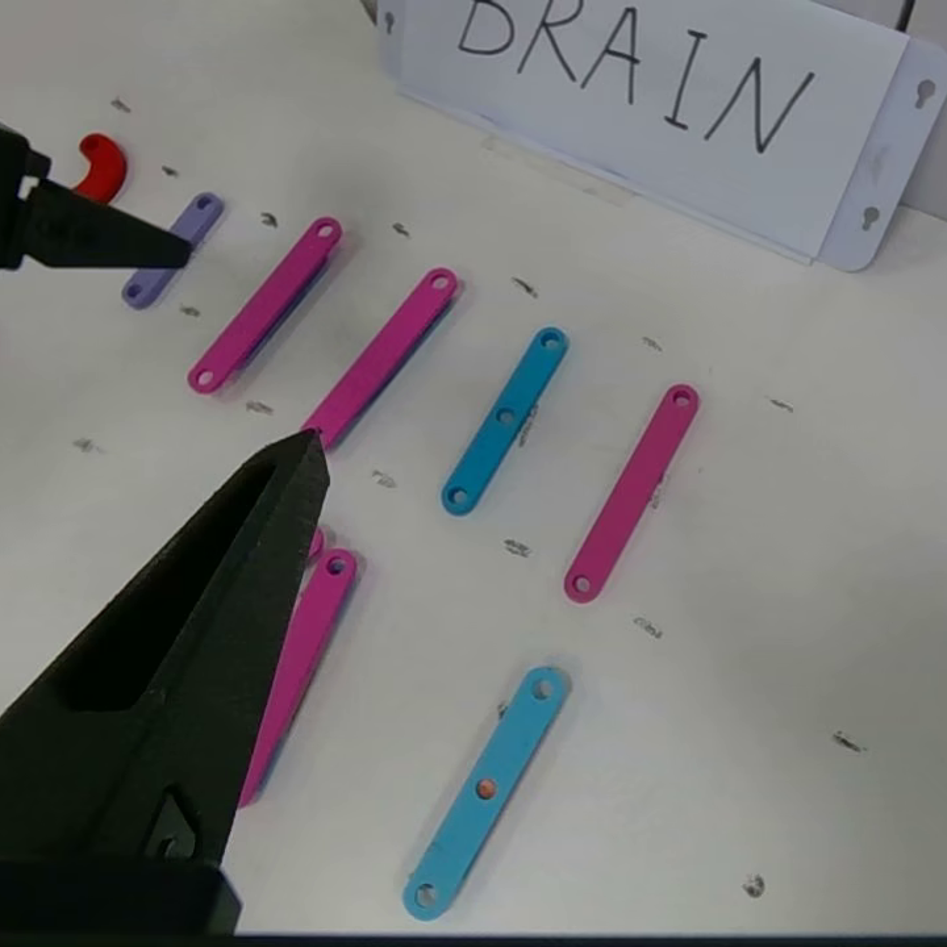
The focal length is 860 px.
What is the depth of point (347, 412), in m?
0.461
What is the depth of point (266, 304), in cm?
48.9
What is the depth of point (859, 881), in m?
0.366
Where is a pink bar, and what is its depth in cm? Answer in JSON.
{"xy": [270, 304], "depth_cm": 48.9}
